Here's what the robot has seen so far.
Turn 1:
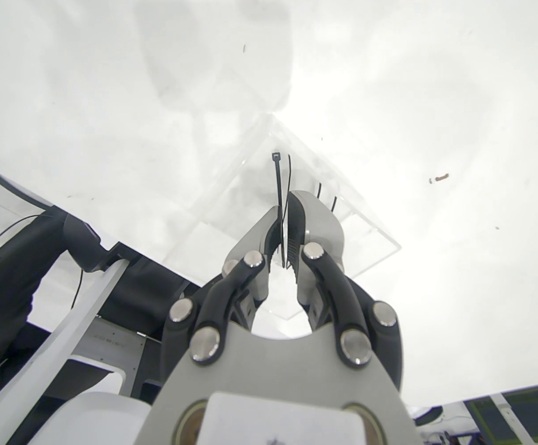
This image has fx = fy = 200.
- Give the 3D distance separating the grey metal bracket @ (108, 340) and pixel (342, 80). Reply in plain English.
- The distance of the grey metal bracket @ (108, 340) from pixel (342, 80) is about 73.5 centimetres.
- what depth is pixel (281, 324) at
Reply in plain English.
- In camera coordinates, pixel (281, 324) has a depth of 23.6 centimetres.
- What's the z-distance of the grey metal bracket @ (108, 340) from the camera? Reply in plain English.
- Measured from the camera, the grey metal bracket @ (108, 340) is 55.7 centimetres away.
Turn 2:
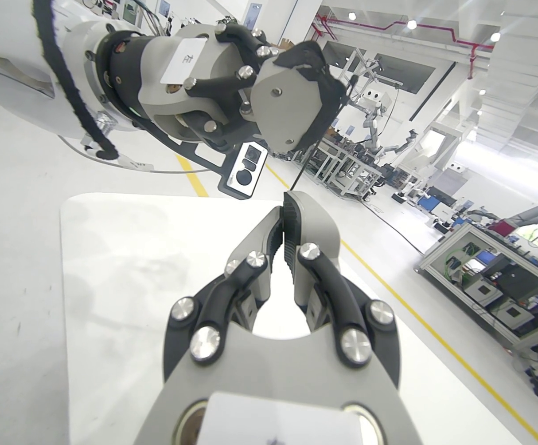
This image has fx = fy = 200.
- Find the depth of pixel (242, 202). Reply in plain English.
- From the viewpoint of this photo, pixel (242, 202) is 61.1 centimetres away.
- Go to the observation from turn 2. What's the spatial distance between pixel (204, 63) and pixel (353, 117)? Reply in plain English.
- The estimated distance from pixel (353, 117) to pixel (204, 63) is 537.2 centimetres.
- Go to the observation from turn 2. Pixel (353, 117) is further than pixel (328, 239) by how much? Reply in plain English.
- From the camera, pixel (353, 117) is more distant than pixel (328, 239) by 430.6 centimetres.
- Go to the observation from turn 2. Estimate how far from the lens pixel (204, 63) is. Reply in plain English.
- In camera coordinates, pixel (204, 63) has a depth of 11.4 centimetres.
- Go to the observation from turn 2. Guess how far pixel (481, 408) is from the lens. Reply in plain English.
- From the lens, pixel (481, 408) is about 41.6 centimetres away.
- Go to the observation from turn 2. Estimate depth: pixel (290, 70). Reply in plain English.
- Measured from the camera, pixel (290, 70) is 8.5 centimetres away.
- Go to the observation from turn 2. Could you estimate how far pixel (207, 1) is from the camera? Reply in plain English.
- From the lens, pixel (207, 1) is about 486.7 centimetres away.
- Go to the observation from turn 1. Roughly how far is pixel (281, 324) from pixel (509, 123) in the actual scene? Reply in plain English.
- From pixel (281, 324) to pixel (509, 123) it is 25.1 centimetres.
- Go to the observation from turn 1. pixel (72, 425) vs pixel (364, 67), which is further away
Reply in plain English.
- Comparing how far pixel (72, 425) and pixel (364, 67) are from the camera, the farther is pixel (72, 425).
